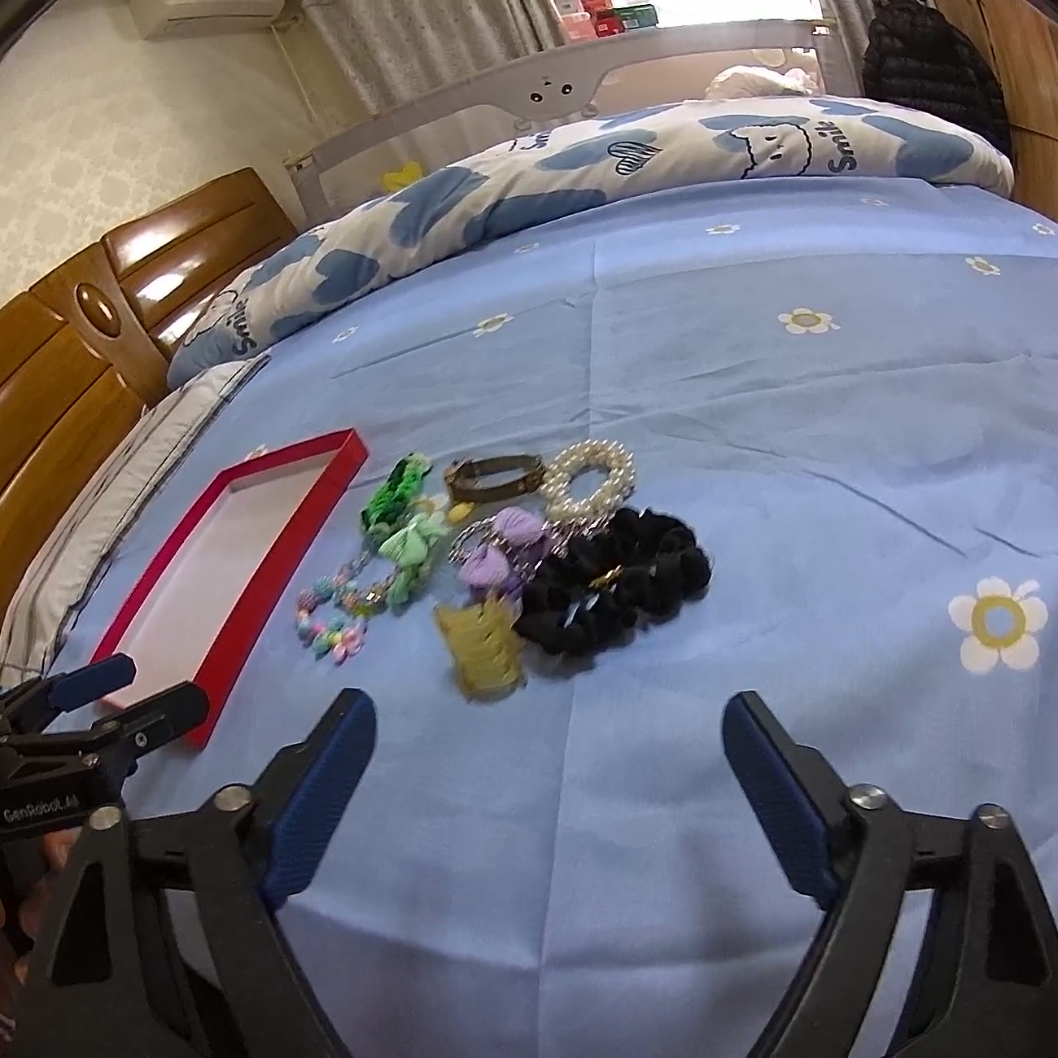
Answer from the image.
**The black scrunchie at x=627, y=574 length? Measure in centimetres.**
Along its longest axis, the black scrunchie at x=627, y=574 measures 8.8 cm.

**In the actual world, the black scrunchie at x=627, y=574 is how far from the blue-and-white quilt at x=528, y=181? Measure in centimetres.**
The distance from the black scrunchie at x=627, y=574 to the blue-and-white quilt at x=528, y=181 is 85.8 cm.

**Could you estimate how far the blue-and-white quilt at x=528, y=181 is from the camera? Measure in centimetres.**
The range from the camera to the blue-and-white quilt at x=528, y=181 is 71.6 cm.

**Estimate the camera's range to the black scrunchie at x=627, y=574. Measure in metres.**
The estimated depth of the black scrunchie at x=627, y=574 from the camera is 0.205 m.

